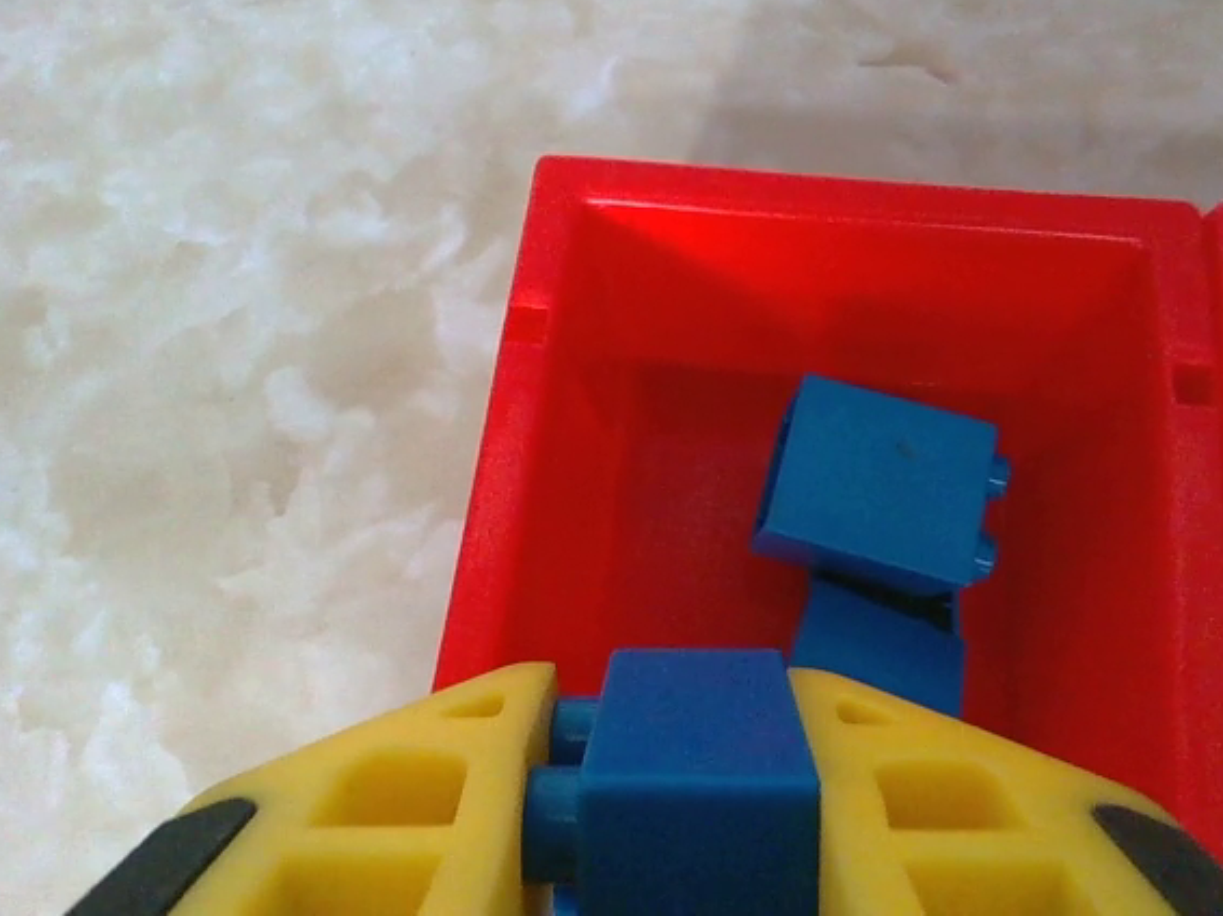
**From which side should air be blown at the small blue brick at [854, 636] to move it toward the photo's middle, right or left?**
Right.

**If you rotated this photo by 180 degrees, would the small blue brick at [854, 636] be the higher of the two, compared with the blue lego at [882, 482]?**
Yes.

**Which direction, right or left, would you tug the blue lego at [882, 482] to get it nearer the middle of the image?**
Left.

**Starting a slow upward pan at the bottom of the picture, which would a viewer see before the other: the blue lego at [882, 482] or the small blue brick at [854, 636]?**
The small blue brick.

